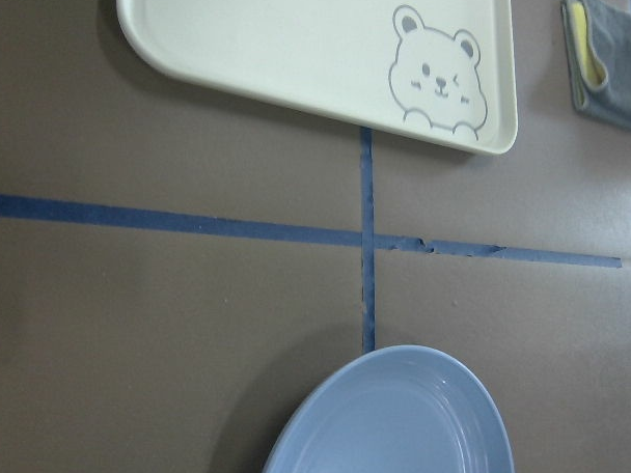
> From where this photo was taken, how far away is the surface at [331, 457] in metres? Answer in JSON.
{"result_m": 0.283}
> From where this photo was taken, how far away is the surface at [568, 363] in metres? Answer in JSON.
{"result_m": 0.421}
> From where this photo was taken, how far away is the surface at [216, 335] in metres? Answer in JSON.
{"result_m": 0.259}
